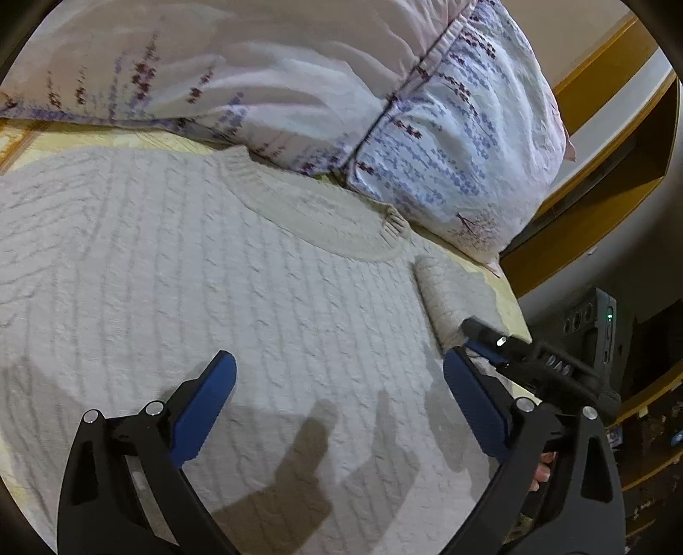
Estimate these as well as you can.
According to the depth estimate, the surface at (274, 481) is 0.10 meters from the camera.
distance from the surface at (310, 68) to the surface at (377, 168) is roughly 0.13 meters
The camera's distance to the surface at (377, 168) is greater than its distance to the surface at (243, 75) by 0.12 meters.
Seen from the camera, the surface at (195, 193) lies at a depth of 0.16 meters.
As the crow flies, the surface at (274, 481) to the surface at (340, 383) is 0.07 meters.
